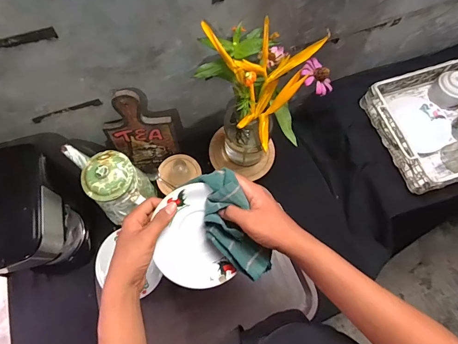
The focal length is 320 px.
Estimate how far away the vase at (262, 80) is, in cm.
60.2
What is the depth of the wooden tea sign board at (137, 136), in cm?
66.6
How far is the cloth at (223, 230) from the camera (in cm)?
44.8
